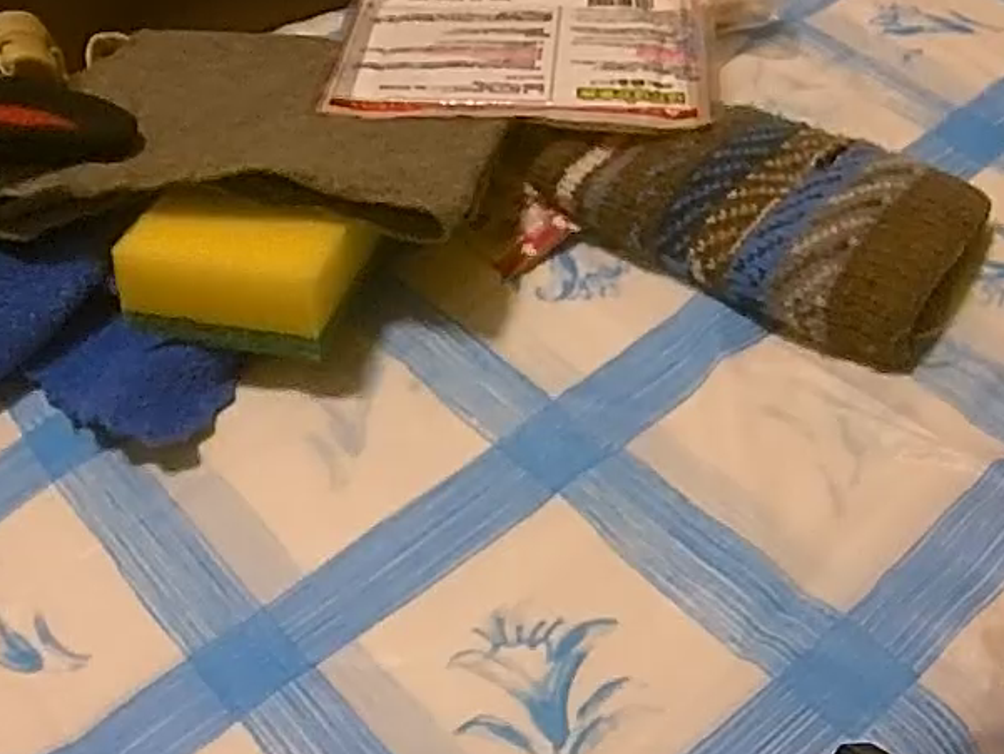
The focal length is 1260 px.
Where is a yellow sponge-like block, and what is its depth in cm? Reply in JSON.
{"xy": [256, 275], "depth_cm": 38.0}
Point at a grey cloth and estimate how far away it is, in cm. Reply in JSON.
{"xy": [219, 101], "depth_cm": 44.6}
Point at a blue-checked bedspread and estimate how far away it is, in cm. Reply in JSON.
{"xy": [413, 719], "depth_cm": 32.3}
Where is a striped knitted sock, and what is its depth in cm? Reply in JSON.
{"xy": [849, 244], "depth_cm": 37.5}
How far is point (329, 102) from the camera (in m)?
0.436
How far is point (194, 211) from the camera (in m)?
0.397
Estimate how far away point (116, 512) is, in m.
0.385
